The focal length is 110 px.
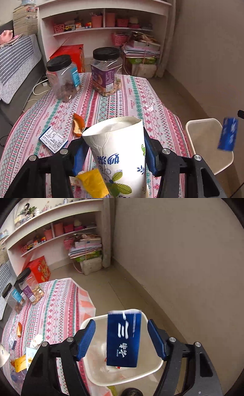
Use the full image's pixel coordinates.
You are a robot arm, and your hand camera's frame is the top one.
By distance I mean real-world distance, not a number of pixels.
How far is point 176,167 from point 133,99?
360 mm

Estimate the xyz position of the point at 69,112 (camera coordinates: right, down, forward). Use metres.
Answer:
(-0.180, 0.046, 0.352)

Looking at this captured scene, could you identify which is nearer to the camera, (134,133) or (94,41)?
(134,133)

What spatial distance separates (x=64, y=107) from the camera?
377 millimetres

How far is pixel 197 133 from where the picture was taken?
401 millimetres

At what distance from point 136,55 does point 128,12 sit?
0.53m

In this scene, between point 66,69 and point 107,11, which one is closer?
point 66,69

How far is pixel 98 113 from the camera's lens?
0.36 meters

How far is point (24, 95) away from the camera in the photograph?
2.091 ft

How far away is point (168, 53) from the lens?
0.88 meters

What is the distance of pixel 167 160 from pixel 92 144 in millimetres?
55

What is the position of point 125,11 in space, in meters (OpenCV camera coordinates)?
(0.047, -0.898, 0.887)

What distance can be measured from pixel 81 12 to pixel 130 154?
120.5 cm

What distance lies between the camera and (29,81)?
700 mm

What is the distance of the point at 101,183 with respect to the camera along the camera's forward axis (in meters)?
0.16

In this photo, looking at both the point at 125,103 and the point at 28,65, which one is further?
the point at 28,65

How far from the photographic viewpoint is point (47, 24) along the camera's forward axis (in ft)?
1.93

